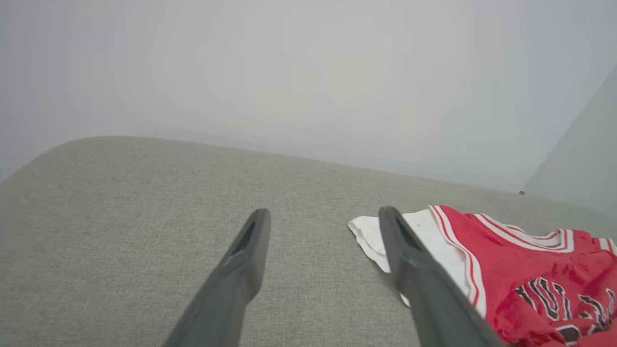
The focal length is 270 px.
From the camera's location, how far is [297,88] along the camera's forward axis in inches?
20.95

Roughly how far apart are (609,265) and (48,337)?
1.903ft

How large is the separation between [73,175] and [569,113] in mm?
961

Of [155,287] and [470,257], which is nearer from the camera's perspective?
[155,287]

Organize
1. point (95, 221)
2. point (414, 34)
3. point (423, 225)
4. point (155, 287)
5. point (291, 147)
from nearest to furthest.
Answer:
1. point (155, 287)
2. point (95, 221)
3. point (423, 225)
4. point (414, 34)
5. point (291, 147)

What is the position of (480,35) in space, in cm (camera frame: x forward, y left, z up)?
(49.2, -32.6, 26.3)

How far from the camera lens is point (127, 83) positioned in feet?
1.676

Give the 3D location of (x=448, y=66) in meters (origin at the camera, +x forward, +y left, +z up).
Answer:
(0.524, -0.278, 0.213)

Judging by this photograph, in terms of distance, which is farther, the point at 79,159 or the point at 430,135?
the point at 430,135

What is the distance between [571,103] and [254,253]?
837 millimetres

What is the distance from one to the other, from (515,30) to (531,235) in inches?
15.68

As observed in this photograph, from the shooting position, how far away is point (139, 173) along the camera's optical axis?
338 millimetres

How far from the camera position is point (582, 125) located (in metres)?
0.664

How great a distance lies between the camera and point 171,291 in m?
0.218

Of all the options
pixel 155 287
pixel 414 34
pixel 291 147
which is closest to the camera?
pixel 155 287

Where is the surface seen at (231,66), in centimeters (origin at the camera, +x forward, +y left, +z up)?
(50.2, 13.9, 19.3)

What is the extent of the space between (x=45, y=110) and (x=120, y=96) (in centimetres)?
16.2

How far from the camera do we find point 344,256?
0.270m

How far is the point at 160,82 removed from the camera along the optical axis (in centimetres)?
51.4

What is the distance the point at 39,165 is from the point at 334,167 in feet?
1.238

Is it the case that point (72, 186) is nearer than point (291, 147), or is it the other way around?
point (72, 186)

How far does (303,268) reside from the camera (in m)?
0.252

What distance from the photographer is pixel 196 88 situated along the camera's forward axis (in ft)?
1.714
